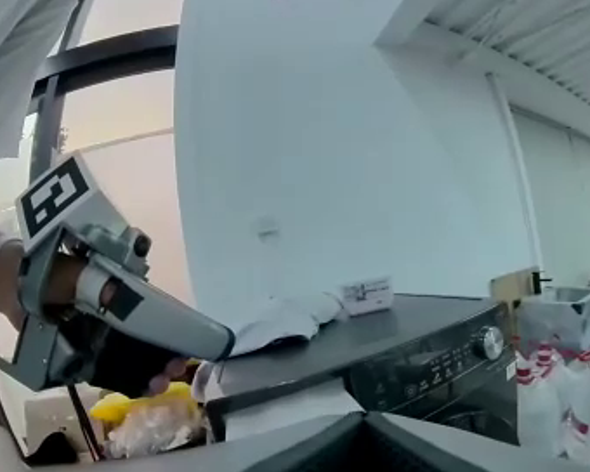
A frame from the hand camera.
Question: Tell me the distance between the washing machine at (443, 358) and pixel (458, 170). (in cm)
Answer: 148 cm

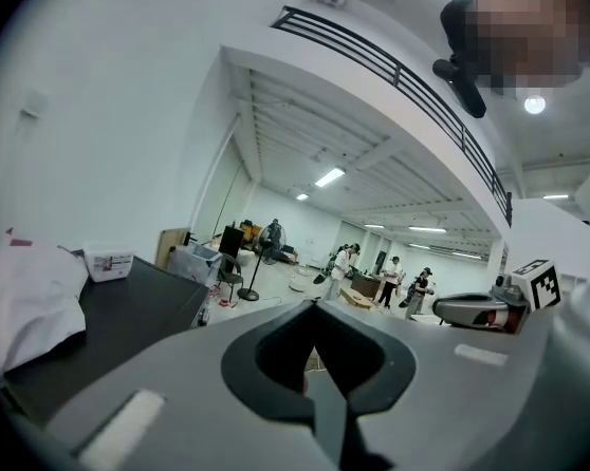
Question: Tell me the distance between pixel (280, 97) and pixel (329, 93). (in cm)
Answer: 84 cm

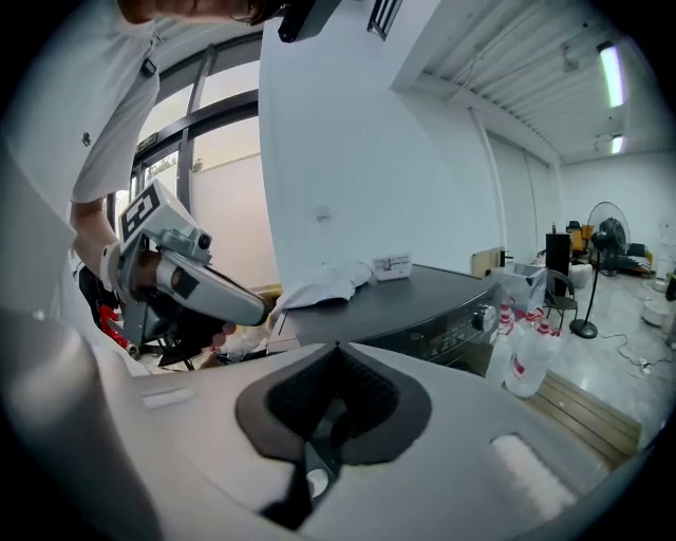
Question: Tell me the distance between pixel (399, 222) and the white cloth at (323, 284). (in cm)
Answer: 91 cm

